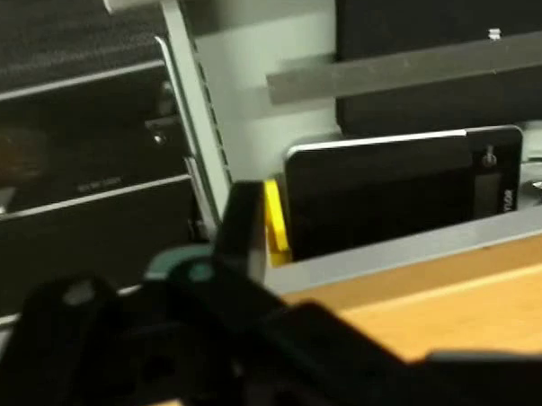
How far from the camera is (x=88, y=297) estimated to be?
4.21 inches

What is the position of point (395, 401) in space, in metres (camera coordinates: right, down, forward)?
(0.014, 0.023, 0.076)

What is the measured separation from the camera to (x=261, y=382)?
0.311 ft

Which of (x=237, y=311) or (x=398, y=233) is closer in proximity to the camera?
(x=237, y=311)

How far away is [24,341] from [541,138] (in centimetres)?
53.5

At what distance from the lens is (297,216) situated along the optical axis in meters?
0.549

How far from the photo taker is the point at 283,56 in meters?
0.495

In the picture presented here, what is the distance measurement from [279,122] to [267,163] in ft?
0.111

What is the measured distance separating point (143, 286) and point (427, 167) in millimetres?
441

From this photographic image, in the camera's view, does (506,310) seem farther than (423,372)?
Yes

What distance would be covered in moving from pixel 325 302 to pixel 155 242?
20.5 cm

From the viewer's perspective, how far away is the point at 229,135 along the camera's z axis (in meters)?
0.514

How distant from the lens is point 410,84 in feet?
1.606

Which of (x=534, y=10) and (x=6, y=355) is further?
(x=534, y=10)

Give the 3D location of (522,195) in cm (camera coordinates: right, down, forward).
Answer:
(22.2, -0.7, 56.6)

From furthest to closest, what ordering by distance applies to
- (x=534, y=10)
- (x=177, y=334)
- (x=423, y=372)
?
(x=534, y=10)
(x=177, y=334)
(x=423, y=372)

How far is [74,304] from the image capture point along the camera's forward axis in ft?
0.346

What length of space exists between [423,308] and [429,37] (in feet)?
0.652

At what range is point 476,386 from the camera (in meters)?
0.086

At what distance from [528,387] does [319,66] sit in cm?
43.2

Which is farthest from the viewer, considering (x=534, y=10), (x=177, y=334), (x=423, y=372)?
(x=534, y=10)

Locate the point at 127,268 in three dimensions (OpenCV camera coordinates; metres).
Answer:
(-0.127, 0.057, 0.602)

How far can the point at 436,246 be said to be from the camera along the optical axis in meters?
0.513
